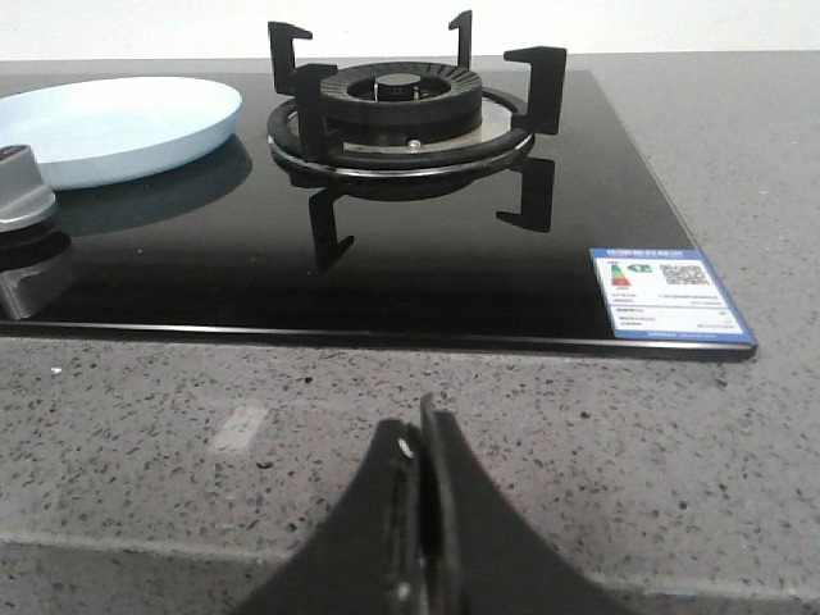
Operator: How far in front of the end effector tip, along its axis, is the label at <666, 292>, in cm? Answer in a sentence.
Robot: It's 13.0 cm.
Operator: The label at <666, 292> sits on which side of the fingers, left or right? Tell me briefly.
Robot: Right for the label at <666, 292>.
